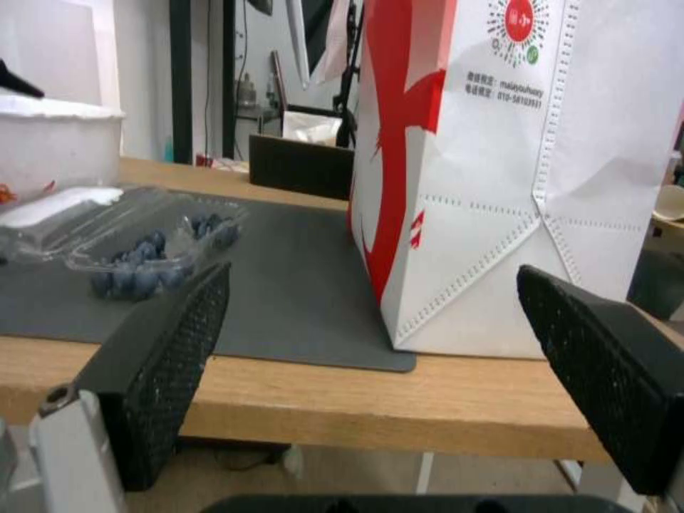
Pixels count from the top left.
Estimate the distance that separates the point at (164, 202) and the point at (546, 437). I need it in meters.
0.522 m
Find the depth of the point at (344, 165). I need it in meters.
0.675 m
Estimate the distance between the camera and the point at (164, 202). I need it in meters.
0.519 m
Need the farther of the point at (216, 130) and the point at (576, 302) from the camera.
the point at (216, 130)
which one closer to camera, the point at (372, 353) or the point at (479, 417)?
the point at (479, 417)
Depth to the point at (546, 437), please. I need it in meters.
0.202 m
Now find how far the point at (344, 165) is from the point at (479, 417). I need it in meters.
0.521 m
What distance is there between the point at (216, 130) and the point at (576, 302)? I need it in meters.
1.376 m
